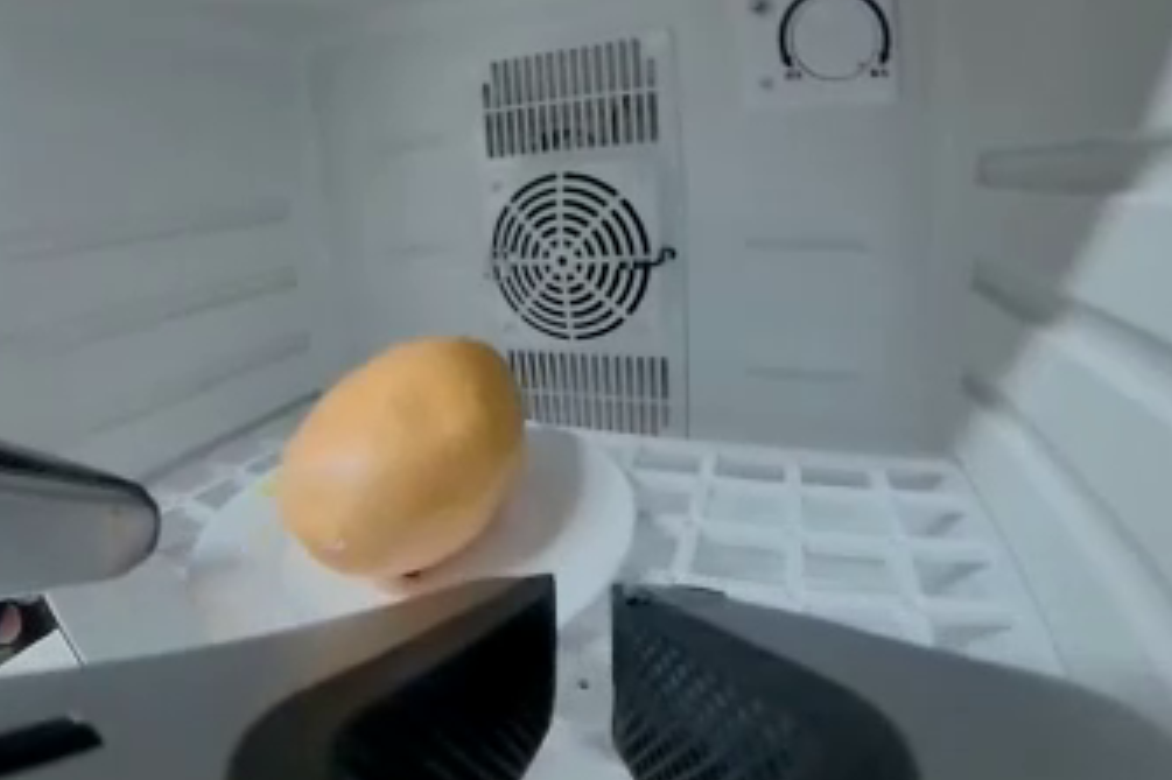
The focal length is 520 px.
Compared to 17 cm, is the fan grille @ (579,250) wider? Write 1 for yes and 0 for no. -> 0
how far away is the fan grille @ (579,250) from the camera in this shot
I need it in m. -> Approximately 0.239 m
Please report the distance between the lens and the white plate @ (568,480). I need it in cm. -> Approximately 19.4 cm
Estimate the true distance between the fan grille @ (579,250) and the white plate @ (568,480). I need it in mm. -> Approximately 103 mm
